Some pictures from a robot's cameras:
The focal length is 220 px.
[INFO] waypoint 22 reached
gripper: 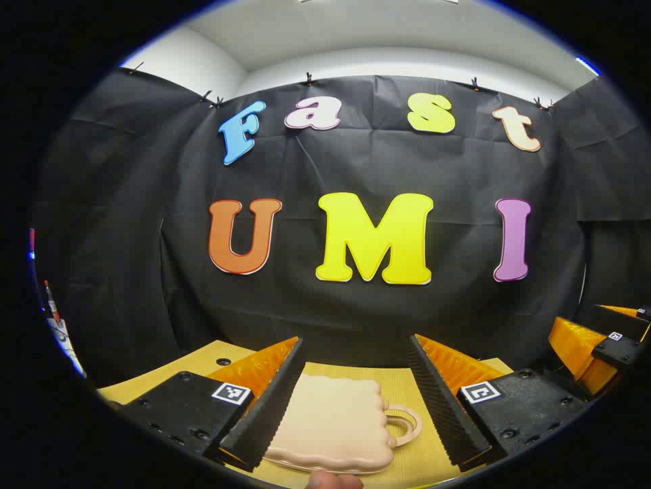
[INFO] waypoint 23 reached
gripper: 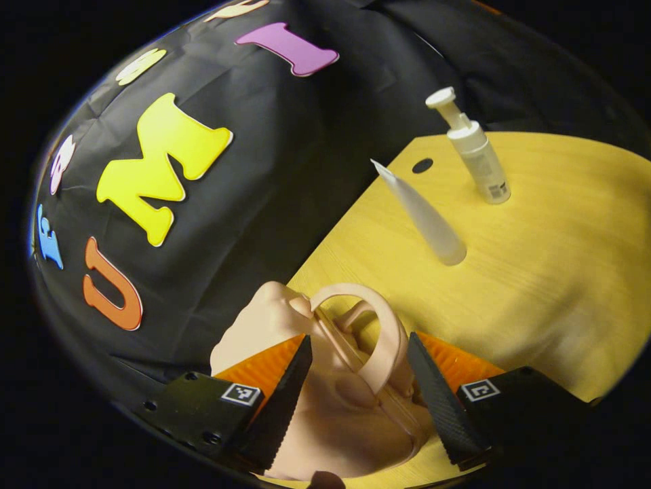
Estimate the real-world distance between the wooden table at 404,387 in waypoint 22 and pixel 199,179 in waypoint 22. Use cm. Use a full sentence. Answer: The actual distance between the wooden table at 404,387 in waypoint 22 and pixel 199,179 in waypoint 22 is close to 114.9 centimetres.
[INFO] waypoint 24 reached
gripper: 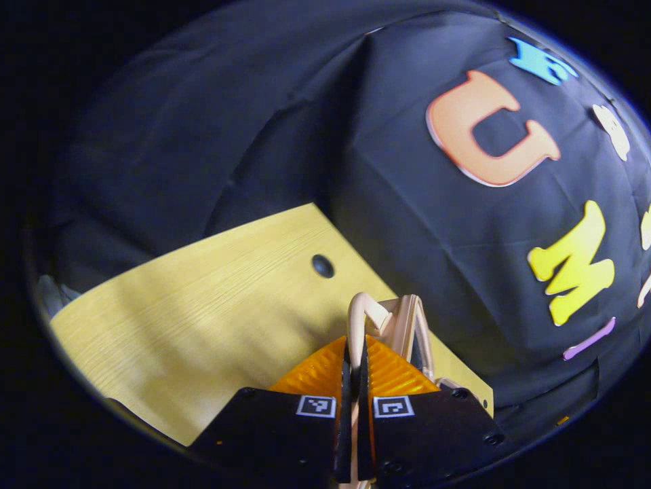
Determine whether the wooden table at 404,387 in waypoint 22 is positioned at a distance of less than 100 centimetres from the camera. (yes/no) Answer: Yes
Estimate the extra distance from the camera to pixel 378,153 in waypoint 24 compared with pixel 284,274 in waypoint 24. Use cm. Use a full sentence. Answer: The depth of pixel 378,153 in waypoint 24 minus the depth of pixel 284,274 in waypoint 24 comes out to 8.8 centimetres.
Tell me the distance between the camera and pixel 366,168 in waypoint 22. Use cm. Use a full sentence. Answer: The estimated depth of pixel 366,168 in waypoint 22 from the camera is 65.6 centimetres.
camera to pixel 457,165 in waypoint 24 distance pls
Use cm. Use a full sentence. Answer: From the lens, pixel 457,165 in waypoint 24 is about 36.4 centimetres away.
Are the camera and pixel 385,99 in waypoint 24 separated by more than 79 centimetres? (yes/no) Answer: No
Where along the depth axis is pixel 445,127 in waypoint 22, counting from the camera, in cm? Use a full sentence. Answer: Measured from the camera, pixel 445,127 in waypoint 22 is 62.1 centimetres away.
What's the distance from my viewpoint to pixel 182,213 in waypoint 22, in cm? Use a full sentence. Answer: From the lens, pixel 182,213 in waypoint 22 is about 75.9 centimetres away.
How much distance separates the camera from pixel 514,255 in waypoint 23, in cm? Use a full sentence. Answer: Pixel 514,255 in waypoint 23 sits 17.9 centimetres from the camera.
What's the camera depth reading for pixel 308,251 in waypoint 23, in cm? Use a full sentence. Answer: Relative to the camera, pixel 308,251 in waypoint 23 sits at a depth of 56.3 centimetres.
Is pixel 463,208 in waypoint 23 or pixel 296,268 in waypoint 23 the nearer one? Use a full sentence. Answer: Comparing pixel 463,208 in waypoint 23 with pixel 296,268 in waypoint 23, the nearer to the camera is pixel 463,208 in waypoint 23.
